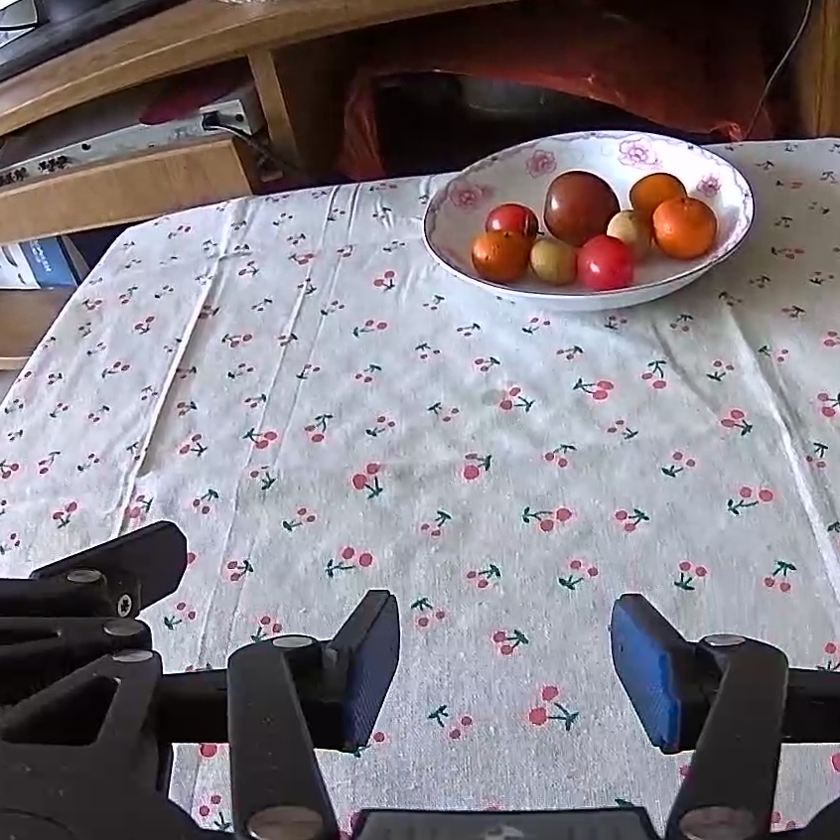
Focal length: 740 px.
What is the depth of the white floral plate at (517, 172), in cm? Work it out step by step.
Real size ~ 18.0 cm
Opposite edges: (424, 225), (751, 216)
Size in pixels = sqrt((751 - 424)**2 + (225 - 216)**2) = 327 px
Depth = focal length * real size / size in pixels = 740 * 18.0 / 327 = 40.7 cm
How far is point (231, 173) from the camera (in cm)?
50.0
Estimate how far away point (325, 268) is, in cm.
43.8
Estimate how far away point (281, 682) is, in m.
0.079
